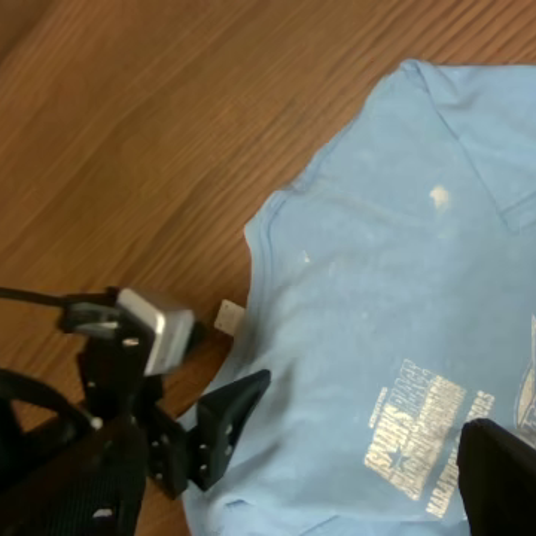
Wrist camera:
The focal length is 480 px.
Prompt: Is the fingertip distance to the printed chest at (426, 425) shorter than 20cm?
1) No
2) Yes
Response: 1) No

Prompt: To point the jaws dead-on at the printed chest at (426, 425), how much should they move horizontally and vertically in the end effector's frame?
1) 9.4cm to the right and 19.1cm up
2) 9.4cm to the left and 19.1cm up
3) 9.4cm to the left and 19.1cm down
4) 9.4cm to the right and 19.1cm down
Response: 4) 9.4cm to the right and 19.1cm down

